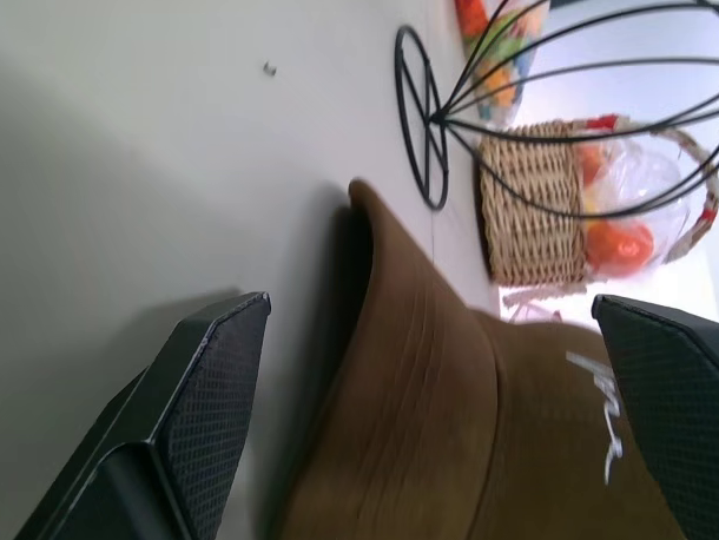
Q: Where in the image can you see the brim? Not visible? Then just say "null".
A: <428, 380>
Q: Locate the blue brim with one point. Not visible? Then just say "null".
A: null
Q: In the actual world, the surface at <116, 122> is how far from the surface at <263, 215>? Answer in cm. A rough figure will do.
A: 4
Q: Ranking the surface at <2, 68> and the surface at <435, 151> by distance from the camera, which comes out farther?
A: surface at <435, 151>
